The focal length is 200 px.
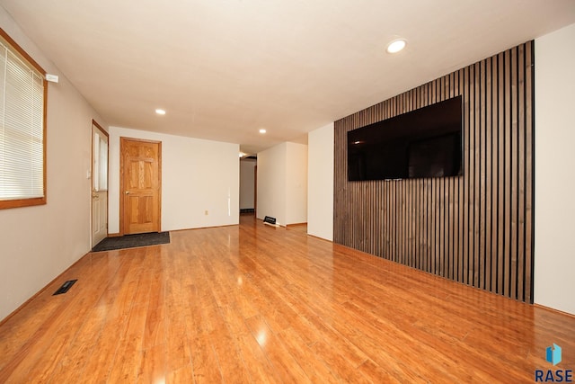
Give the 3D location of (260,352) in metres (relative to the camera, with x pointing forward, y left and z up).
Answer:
(1.38, 0.18, -1.09)

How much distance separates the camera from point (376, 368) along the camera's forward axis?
1.27m

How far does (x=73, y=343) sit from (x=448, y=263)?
3.76m

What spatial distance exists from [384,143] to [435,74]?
106 centimetres

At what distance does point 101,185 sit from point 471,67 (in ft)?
20.8

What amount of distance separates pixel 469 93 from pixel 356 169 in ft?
6.00

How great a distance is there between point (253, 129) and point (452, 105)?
12.2ft

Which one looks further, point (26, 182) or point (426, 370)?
point (26, 182)

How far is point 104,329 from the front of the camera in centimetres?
160

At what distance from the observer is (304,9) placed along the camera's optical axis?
162cm

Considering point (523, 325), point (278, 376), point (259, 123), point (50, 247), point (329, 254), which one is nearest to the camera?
point (278, 376)

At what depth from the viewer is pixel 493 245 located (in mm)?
2227

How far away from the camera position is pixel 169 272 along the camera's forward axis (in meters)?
2.70

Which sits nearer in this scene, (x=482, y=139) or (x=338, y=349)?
(x=338, y=349)

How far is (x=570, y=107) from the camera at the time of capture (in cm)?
180

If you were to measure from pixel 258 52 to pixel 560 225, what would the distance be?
3.32 meters

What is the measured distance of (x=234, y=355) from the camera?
1.35 metres

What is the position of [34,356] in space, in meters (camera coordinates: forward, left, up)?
(1.34, 1.67, -1.09)

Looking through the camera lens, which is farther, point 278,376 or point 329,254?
point 329,254

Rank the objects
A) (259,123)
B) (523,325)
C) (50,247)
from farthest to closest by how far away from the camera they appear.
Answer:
(259,123), (50,247), (523,325)

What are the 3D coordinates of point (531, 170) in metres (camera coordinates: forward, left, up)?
(1.98, -2.39, 0.21)

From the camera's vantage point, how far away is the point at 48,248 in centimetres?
225

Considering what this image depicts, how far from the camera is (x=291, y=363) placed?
1.29 meters
